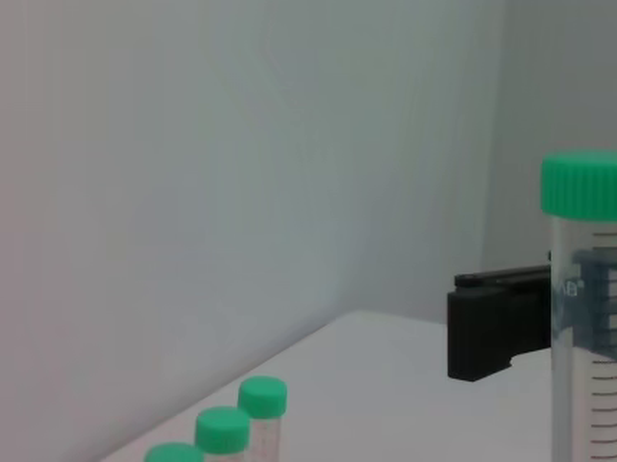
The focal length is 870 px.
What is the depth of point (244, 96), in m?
0.638
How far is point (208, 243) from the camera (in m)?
0.622
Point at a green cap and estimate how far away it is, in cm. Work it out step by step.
Location: (261, 393)
Opposite edges: (238, 397), (286, 397)
Apparent size = 286 - 238 = 48 px
True size ≈ 2.0 cm
Depth = focal length * true size / apparent size = 870 * 2.0 / 48 = 36.2 cm
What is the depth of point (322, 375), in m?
0.699
